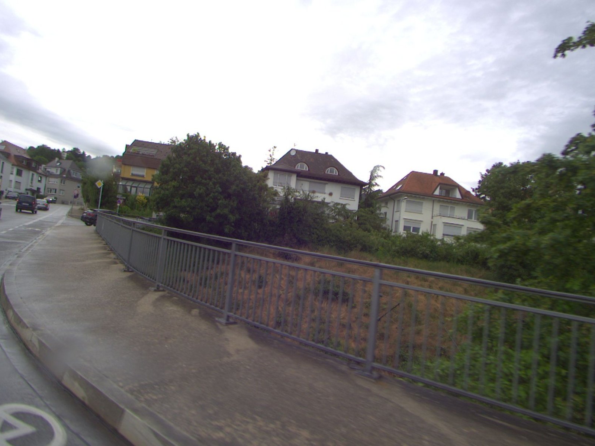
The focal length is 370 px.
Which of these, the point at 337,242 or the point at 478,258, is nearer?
the point at 337,242

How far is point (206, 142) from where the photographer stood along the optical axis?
3109cm

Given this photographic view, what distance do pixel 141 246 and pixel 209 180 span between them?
68.1 ft

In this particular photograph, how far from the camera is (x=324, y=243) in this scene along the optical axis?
34.8 m

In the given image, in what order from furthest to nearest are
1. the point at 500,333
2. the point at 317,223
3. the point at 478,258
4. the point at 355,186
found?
the point at 355,186, the point at 478,258, the point at 317,223, the point at 500,333

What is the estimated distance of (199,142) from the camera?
29.6 meters

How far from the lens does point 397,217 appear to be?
197ft

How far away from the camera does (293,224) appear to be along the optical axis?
32.9 meters

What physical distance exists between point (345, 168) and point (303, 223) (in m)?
28.3

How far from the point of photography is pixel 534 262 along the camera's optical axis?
6.01 m

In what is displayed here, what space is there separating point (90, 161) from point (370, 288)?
164 ft

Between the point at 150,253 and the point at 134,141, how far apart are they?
175 feet

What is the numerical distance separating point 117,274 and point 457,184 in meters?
65.8

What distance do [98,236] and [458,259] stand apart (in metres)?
33.3

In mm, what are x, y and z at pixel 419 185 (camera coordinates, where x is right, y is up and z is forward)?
(20092, 5926, 62093)

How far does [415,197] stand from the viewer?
59.6 m

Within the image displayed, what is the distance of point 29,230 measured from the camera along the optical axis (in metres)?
18.4

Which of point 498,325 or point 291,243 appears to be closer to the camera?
point 498,325

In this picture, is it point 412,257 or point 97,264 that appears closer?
point 97,264

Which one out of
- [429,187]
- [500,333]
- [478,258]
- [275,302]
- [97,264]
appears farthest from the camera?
[429,187]

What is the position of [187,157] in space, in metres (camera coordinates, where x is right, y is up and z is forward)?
(-8.63, 5.00, 28.61)

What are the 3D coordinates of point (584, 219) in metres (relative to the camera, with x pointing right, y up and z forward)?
(4.36, 0.05, 5.82)

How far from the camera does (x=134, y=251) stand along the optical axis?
848cm
